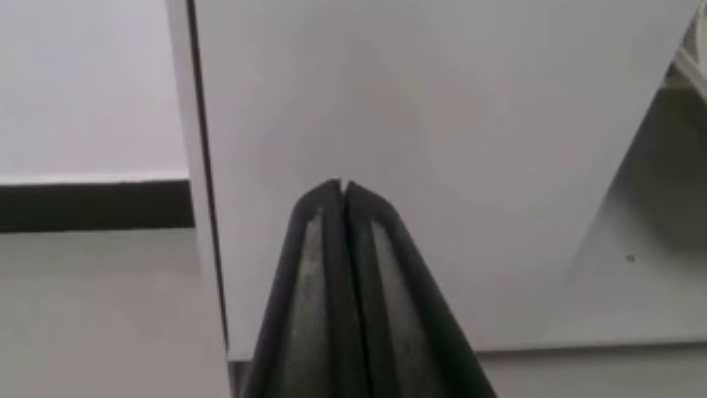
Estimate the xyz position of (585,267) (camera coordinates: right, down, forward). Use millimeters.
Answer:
(175, 53, 548)

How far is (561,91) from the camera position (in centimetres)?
33.5

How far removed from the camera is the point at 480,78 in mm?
323

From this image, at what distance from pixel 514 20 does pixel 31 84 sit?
1.417 feet

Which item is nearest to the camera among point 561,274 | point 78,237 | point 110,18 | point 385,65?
point 385,65

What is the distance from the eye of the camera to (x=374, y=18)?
0.960 ft

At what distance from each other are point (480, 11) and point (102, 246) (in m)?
0.489

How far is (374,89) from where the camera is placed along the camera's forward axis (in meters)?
0.319

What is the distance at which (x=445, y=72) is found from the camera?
0.317m

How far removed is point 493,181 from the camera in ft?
1.219

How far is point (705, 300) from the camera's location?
0.542 metres

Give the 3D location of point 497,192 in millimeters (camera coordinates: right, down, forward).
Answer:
(75, -3, 379)

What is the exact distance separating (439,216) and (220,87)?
0.474 ft

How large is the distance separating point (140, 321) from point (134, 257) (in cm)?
7.2

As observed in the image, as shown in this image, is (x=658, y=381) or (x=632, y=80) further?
(x=658, y=381)

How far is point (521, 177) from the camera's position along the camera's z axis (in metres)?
0.372

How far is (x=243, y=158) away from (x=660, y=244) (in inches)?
15.02

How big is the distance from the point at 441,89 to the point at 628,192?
1.122ft

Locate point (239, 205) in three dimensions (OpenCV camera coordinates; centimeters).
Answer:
(-6.0, 0.3, 35.7)

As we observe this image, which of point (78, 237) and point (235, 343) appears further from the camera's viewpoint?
point (78, 237)

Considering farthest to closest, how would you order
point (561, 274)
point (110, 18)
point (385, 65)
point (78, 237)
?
point (78, 237), point (110, 18), point (561, 274), point (385, 65)

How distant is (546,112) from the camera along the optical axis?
343mm

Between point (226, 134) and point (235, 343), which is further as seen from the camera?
point (235, 343)
